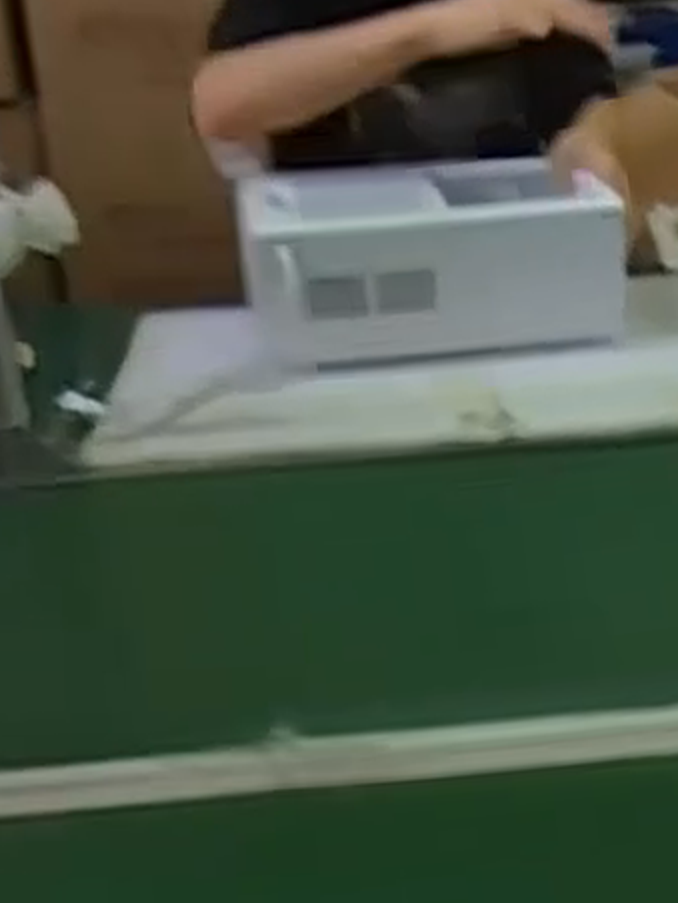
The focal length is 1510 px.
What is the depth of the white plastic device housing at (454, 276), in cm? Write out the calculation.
Edge pixels: (243, 273), (625, 251)
True size ≈ 37.2 cm
Apparent size = √((625 - 243)² + (273 - 251)²) = 383 px
Distance = focal length · true size / apparent size = 1510 · 37.2 / 383 = 146.7 cm
